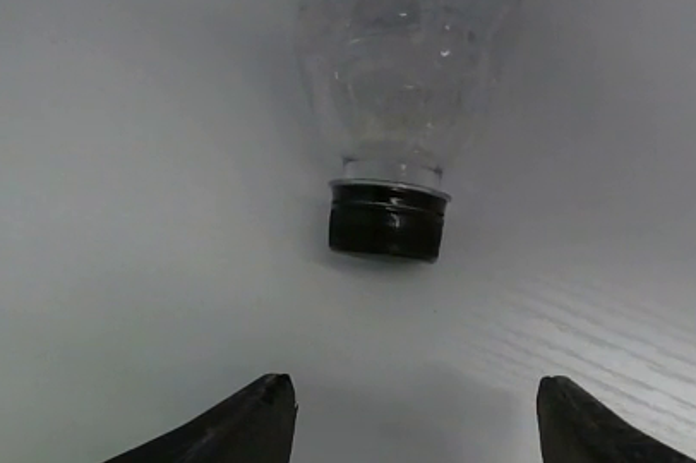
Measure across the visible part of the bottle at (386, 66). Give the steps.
Physical span ≈ 5.0 cm
Edges: (299, 55), (496, 81)
Apparent span = √((496 - 299)² + (81 - 55)²) = 199 px
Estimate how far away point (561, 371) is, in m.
0.19
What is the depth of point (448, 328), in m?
0.19
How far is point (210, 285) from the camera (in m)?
0.19
